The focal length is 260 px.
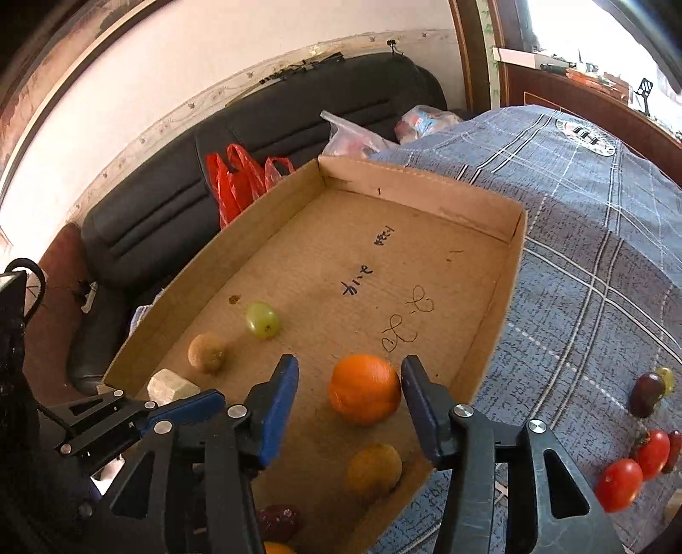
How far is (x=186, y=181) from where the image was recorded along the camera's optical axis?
0.835m

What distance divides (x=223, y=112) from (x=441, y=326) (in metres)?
1.115

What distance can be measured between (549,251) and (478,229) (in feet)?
0.213

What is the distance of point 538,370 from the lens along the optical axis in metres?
0.122

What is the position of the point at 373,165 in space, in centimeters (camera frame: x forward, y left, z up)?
(21.7, -2.3, 11.4)

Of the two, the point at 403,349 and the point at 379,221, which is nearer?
the point at 403,349

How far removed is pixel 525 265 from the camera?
166 millimetres

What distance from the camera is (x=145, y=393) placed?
0.163 m

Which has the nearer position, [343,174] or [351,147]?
[343,174]

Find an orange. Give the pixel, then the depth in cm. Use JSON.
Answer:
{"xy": [365, 388], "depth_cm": 10.8}

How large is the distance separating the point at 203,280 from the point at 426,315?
178mm

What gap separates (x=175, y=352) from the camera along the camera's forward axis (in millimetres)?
182

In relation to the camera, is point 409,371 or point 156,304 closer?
point 409,371

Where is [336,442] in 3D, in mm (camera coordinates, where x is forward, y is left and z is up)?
(126, 6, -81)

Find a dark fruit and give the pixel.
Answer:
(646, 394)

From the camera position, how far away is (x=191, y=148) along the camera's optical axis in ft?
2.572

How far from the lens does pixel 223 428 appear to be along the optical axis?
0.068 metres

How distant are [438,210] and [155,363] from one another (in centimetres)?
27.6

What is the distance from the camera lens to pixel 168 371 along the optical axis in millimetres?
146
